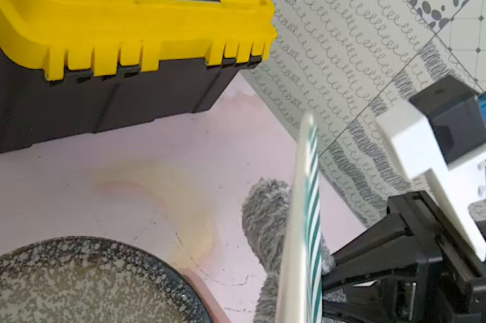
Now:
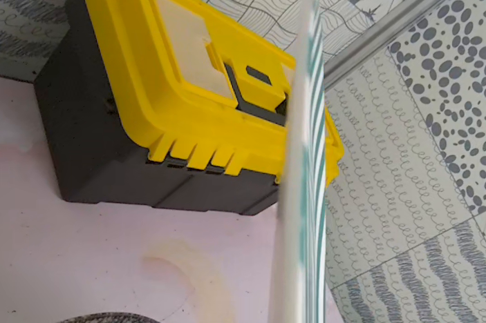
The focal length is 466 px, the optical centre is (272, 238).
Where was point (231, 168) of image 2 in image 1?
[147, 63]
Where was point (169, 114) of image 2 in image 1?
[46, 23]
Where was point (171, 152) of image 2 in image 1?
[68, 64]
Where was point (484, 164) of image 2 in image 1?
out of view
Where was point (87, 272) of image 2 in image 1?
[41, 215]
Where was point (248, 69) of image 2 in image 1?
out of view
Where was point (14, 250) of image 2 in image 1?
out of view
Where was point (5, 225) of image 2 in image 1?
out of view
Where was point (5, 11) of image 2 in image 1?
out of view
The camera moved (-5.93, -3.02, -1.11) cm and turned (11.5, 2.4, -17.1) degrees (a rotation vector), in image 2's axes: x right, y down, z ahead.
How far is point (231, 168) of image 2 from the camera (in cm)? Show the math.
Match in image 1: (147, 63)
Lens distortion: small, but non-square pixels can throw off triangulation
Depth ≈ 48.9 cm
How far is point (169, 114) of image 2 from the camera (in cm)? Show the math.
Match in image 1: (46, 23)
Lens distortion: small, but non-square pixels can throw off triangulation
Depth ≈ 39.1 cm
